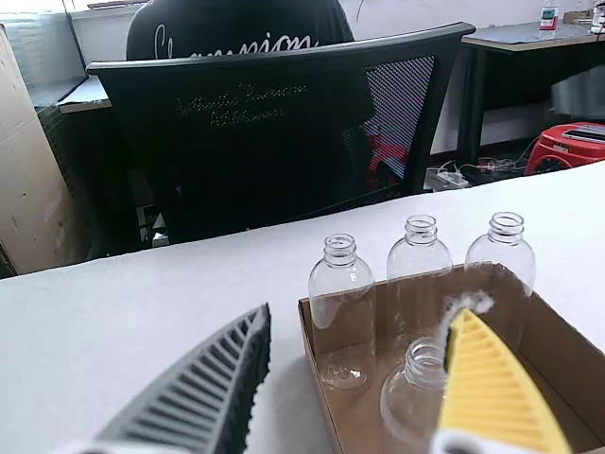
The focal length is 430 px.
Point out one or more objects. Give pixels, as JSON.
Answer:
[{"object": "black mesh chair", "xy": [284, 123]}]

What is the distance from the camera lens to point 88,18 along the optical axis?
67.41 inches
